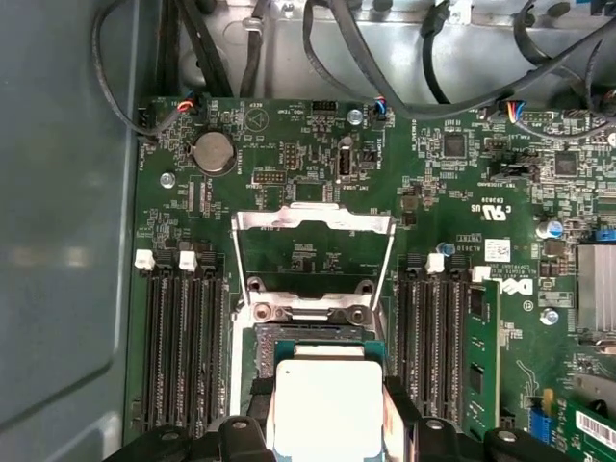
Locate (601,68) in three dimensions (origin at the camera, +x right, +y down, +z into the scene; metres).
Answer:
(0.157, -0.089, 0.201)

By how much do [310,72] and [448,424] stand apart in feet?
0.599

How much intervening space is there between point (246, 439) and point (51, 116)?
125mm

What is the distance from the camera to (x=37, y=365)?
5.07 inches

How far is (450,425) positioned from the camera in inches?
4.21

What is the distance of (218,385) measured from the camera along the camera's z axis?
0.614ft

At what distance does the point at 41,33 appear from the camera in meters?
0.127

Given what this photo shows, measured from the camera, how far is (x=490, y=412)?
0.160 metres

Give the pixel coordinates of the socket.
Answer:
(310, 337)

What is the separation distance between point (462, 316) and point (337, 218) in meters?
0.091

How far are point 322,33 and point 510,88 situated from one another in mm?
104

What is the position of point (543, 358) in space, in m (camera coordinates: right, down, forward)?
(0.119, 0.062, 0.190)

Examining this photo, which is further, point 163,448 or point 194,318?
point 194,318

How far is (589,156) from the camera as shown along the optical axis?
0.196 m

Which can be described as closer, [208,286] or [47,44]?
[47,44]

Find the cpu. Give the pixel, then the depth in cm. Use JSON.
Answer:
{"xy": [327, 409], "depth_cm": 14.9}

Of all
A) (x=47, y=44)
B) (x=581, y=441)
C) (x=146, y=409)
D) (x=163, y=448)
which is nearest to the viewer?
(x=163, y=448)

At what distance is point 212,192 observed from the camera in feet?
0.637

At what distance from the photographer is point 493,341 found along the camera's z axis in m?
0.160
